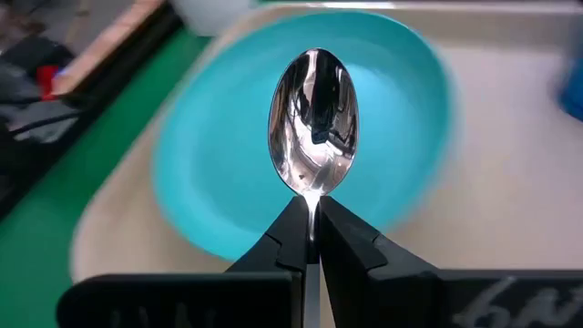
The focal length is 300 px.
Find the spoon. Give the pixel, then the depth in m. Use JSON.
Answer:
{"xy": [314, 123], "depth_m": 0.111}

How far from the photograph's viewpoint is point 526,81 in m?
0.215

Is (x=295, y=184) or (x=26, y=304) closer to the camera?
(x=295, y=184)

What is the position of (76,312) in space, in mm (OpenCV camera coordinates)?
(-25, 17, 34)

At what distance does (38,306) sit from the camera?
0.271m

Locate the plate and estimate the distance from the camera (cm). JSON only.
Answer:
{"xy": [210, 155], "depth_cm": 26.2}

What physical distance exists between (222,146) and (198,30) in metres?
0.201

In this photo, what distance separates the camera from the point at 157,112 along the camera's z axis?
0.360 m

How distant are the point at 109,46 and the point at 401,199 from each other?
48.7 centimetres

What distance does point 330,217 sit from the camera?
0.287ft

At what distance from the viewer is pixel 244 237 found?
210 millimetres

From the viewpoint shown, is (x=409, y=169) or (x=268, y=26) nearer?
(x=409, y=169)

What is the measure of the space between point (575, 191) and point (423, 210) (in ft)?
0.282

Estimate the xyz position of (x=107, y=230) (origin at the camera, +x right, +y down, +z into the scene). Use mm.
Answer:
(-164, 60, 263)

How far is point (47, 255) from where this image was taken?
0.982 ft

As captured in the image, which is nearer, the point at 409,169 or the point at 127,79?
the point at 409,169

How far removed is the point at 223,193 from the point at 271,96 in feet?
0.335

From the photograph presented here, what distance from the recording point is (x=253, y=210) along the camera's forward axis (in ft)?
0.729

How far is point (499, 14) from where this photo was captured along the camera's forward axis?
247 mm
